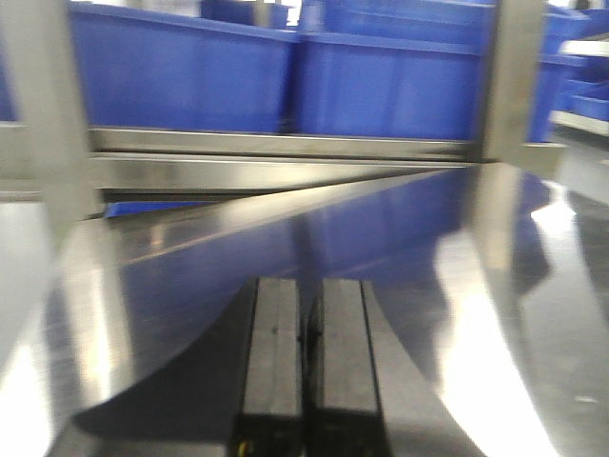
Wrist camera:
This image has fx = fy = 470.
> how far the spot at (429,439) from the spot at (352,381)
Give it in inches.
approximately 0.6 inches
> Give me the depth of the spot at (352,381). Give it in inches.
approximately 3.0 inches
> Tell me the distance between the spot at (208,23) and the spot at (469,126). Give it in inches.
approximately 17.2 inches
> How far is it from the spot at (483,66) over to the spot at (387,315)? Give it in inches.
approximately 19.8 inches
